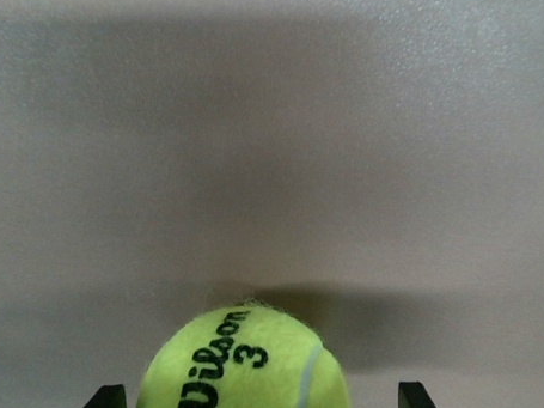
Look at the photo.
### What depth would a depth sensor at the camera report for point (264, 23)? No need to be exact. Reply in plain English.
The camera is 14 cm from point (264, 23).

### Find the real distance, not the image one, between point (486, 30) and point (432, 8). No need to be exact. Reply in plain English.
Estimated: 2 cm.

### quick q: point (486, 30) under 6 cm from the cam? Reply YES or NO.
NO

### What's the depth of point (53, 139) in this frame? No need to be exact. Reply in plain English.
Somewhere near 16 cm.

